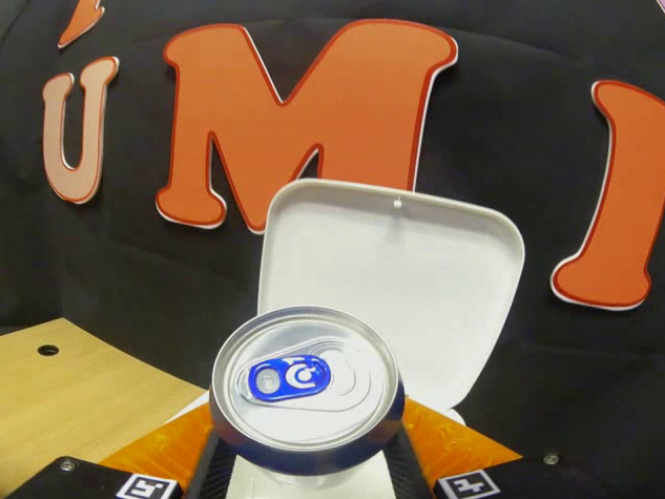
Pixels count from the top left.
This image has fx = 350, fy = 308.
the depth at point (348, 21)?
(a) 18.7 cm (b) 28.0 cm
(b) 28.0 cm
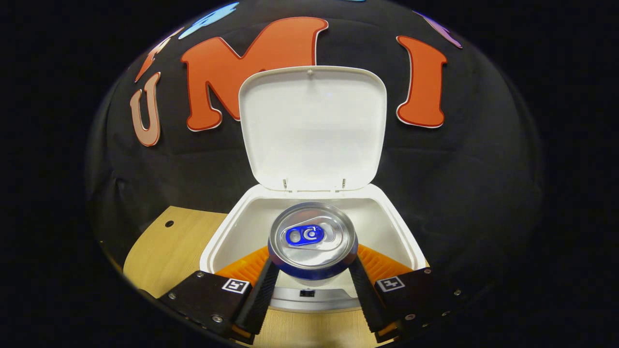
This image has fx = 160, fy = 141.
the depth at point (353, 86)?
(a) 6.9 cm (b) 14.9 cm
(b) 14.9 cm
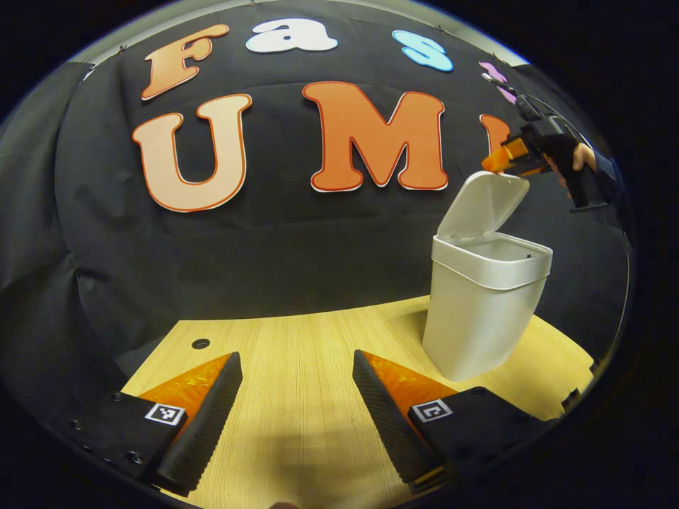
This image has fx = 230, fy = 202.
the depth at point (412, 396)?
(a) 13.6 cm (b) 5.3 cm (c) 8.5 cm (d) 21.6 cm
(c) 8.5 cm
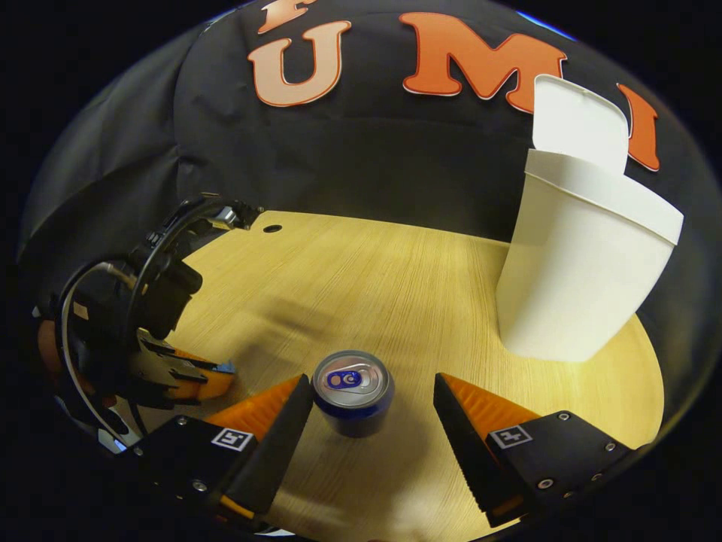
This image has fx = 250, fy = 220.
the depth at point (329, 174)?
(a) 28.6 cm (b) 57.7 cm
(b) 57.7 cm
